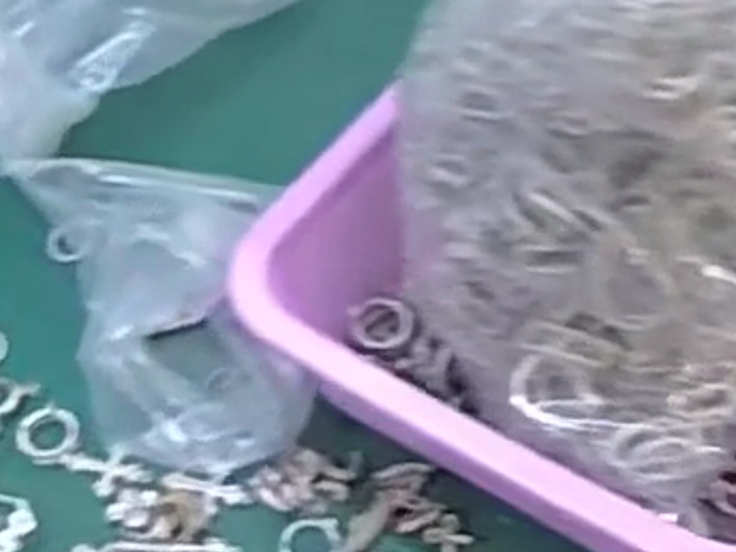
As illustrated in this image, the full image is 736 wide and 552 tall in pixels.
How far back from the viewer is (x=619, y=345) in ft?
1.395

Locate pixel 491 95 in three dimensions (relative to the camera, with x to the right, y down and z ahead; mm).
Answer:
(37, -55, 386)

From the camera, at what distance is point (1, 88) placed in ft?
1.748

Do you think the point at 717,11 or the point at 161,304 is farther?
the point at 161,304

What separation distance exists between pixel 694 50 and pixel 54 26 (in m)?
0.377

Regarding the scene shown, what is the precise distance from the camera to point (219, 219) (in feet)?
1.604

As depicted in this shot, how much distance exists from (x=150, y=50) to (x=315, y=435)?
0.747ft

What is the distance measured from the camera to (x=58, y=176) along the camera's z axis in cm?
51.4

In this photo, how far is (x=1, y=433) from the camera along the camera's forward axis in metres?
0.494

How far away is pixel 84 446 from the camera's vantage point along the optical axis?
0.489 m

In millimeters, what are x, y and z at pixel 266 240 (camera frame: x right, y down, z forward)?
(-38, -13, 460)

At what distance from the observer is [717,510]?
454 mm

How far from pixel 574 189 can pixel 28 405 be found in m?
0.243

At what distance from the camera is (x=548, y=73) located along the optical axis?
378 mm

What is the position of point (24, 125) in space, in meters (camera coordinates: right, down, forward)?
(-0.153, -0.067, 0.550)

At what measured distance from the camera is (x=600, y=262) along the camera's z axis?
39.4 cm

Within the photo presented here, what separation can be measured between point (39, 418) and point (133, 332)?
5.2 centimetres

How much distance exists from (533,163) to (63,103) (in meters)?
0.264

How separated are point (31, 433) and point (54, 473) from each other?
22 mm
